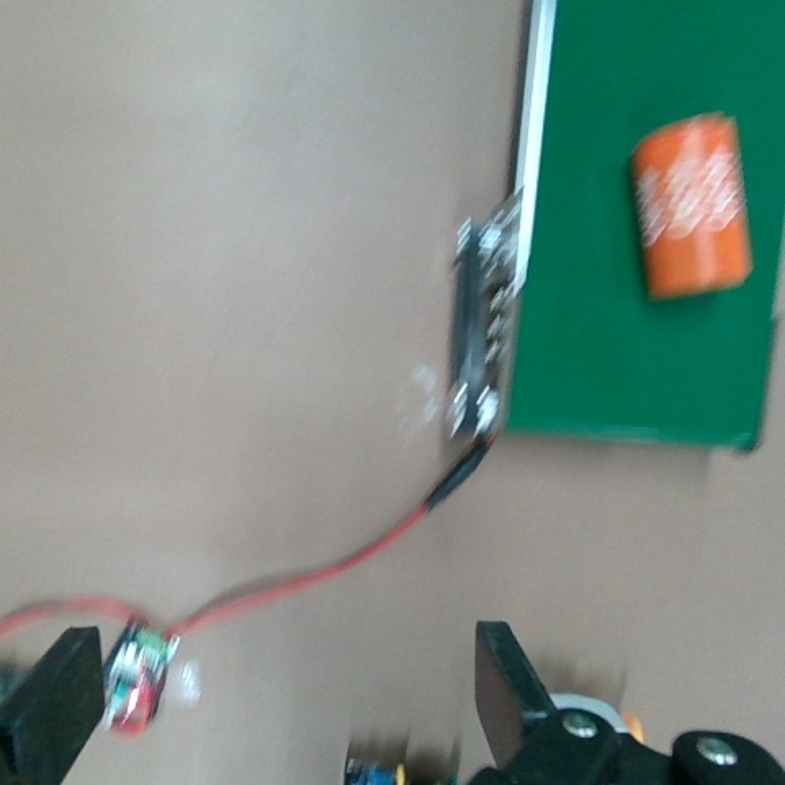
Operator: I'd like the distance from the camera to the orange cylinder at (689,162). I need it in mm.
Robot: 323 mm
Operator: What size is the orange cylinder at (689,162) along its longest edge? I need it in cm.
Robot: 8.8 cm
